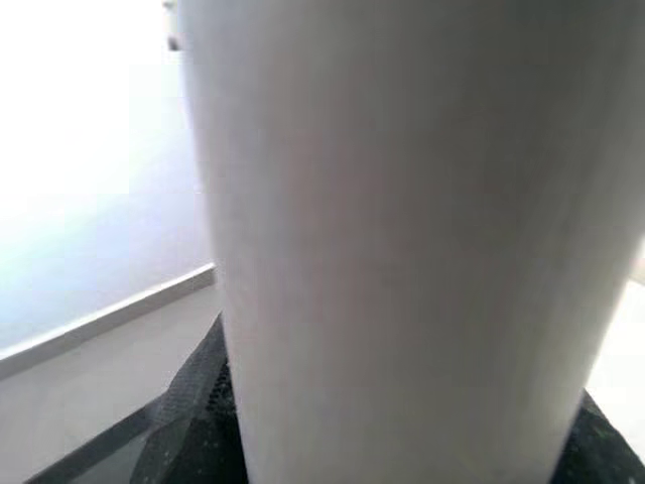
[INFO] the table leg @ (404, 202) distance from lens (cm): 4.2
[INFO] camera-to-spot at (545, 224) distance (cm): 4.3
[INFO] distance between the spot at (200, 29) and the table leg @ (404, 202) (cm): 2.7
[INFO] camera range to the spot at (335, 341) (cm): 5.0
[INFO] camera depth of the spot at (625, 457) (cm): 6.2
